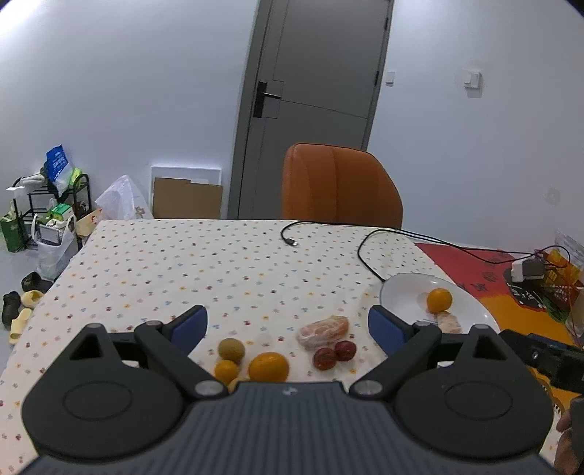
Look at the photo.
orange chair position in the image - (x=341, y=186)
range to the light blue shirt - not in this picture
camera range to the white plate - 39 centimetres
